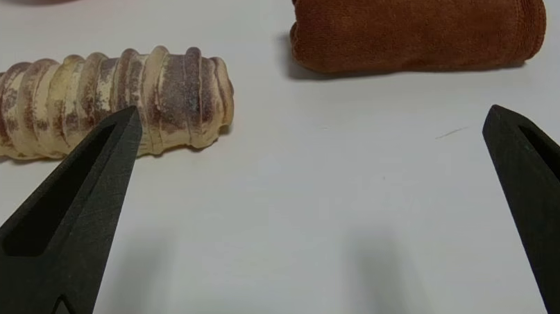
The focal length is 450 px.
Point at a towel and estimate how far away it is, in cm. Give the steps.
Location: (443, 21)
Endpoints: (295, 22), (544, 21)
Size in the image = sqrt((544 - 295)**2 + (22 - 21)**2) = 249 px
Real size ~ 15.2 cm
Depth = focal length * real size / size in the image = 450 * 15.2 / 249 = 27.5 cm
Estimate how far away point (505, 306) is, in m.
0.185
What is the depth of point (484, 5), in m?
0.271
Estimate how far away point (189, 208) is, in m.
0.233
